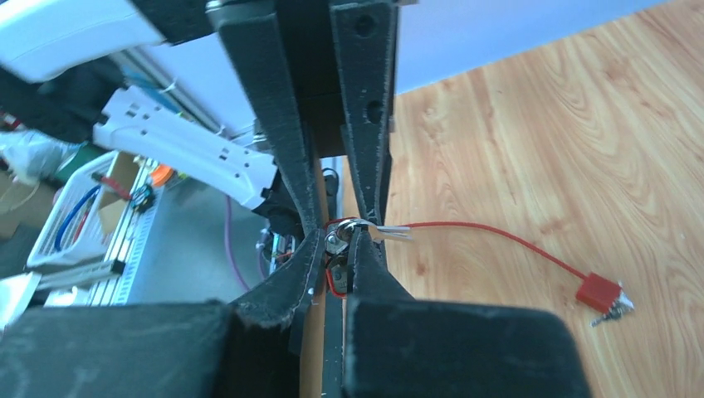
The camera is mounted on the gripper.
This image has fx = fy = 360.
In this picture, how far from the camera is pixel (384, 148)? about 153mm
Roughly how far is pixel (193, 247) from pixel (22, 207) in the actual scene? about 2700mm
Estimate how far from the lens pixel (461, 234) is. about 476mm
